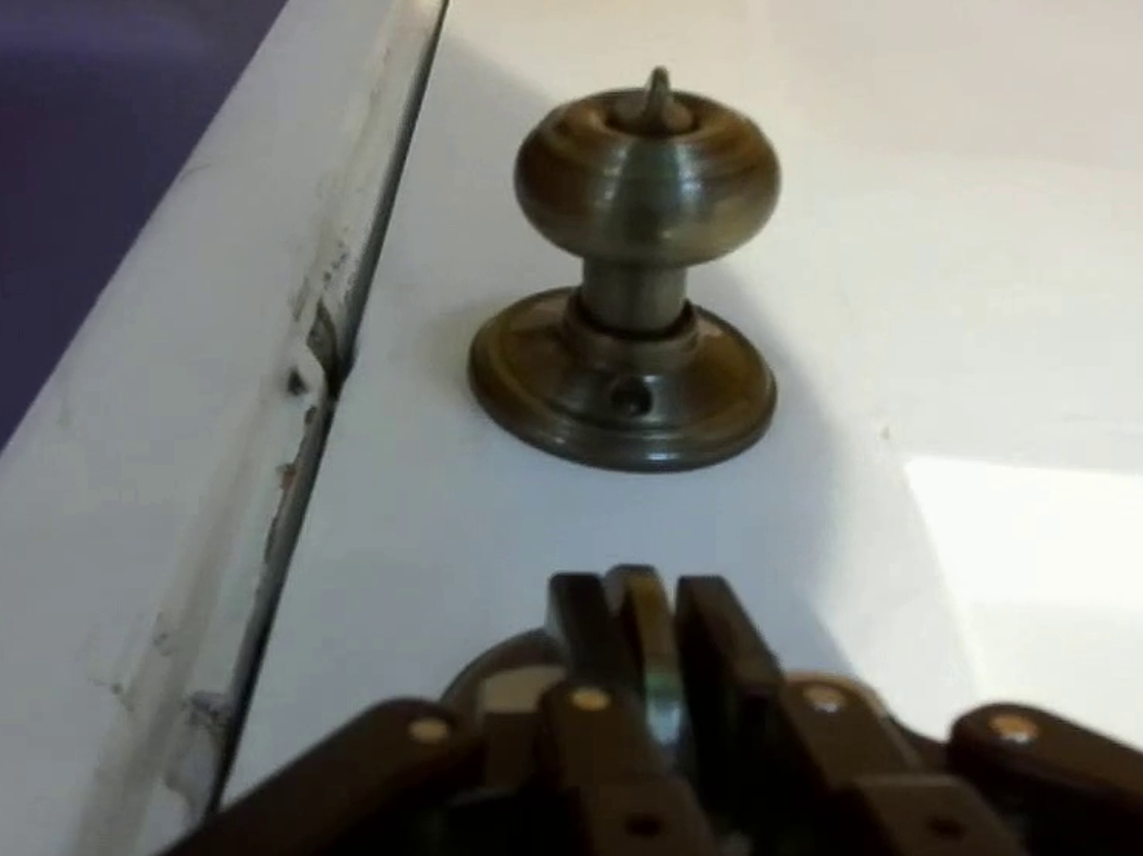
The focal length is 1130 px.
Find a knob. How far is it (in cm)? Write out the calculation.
Location: (615, 374)
Opposite edges: (621, 468), (627, 90)
Apparent span = sqrt((627 - 621)**2 + (468 - 90)**2) = 378 px
True span ~ 7.4 cm
Depth = focal length * true span / apparent span = 1130 * 7.4 / 378 = 22.1 cm
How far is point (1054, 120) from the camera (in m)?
0.39
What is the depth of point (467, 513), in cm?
22.2
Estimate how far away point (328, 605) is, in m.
0.20
